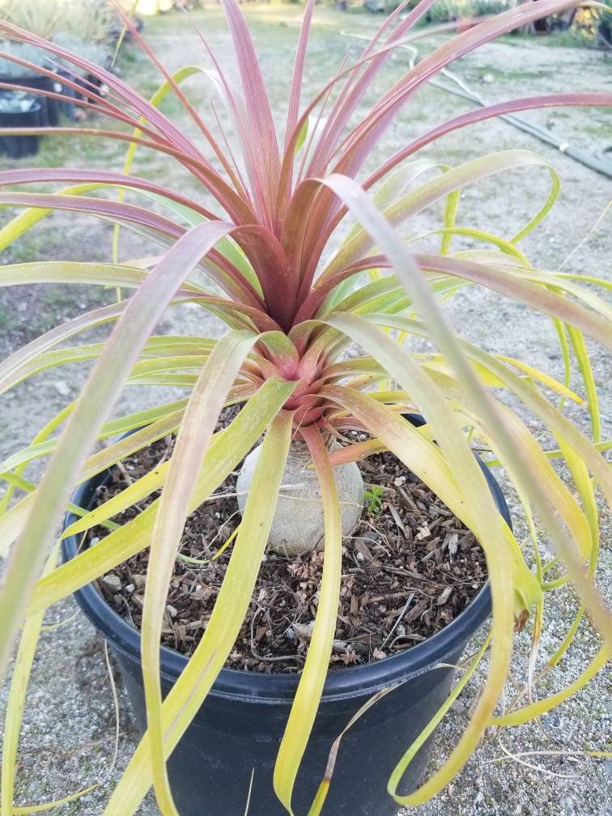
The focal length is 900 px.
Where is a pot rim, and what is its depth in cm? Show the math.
Pixel: (287, 682)
Endpoints: (85, 614), (467, 639)
Span in pixels = sqrt((467 - 85)^2 + (639 - 614)^2) = 383 px
Real span: about 22.8 cm
Distance from the camera = focal length * real span / span in pixels = 900 * 22.8 / 383 = 53.6 cm
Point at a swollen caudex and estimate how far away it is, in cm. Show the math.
Pixel: (303, 501)
Endpoints: (238, 495), (363, 506)
Span in pixels = sqrt((363 - 238)^2 + (506 - 495)^2) = 125 px
Real span: about 8.5 cm
Distance from the camera = focal length * real span / span in pixels = 900 * 8.5 / 125 = 61.2 cm
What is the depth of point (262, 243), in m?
0.48
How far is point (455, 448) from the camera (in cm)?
40.3
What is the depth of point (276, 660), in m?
0.57
